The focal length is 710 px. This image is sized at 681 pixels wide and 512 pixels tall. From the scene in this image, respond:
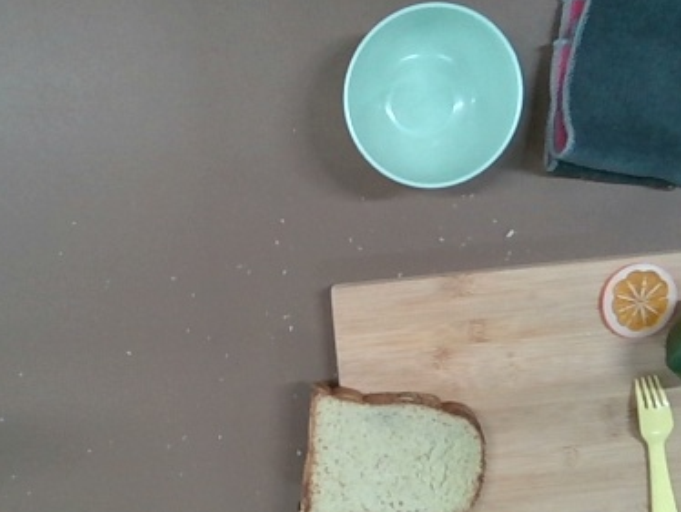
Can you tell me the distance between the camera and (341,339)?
55.2 centimetres

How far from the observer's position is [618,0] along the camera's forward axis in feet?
1.716

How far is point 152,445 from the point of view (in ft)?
1.870

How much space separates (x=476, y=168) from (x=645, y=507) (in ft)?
1.062

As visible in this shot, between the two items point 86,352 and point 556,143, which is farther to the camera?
point 86,352

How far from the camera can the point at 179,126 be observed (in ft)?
1.760

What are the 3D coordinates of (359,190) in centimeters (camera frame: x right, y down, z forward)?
(1.4, -5.0, 54.9)

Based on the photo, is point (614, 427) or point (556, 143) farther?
point (614, 427)

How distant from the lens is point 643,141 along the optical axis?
1.729 feet

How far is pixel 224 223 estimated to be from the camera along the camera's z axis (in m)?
0.548

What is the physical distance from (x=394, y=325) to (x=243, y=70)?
225 mm

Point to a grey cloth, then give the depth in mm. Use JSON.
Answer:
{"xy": [641, 79], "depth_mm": 527}

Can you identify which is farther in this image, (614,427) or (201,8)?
(614,427)

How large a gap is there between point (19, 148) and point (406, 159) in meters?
0.295

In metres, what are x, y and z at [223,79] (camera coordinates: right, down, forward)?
(-0.088, -0.131, 0.533)

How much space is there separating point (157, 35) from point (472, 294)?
1.007 ft

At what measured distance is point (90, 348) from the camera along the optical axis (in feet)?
1.825

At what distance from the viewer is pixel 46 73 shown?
0.527 metres
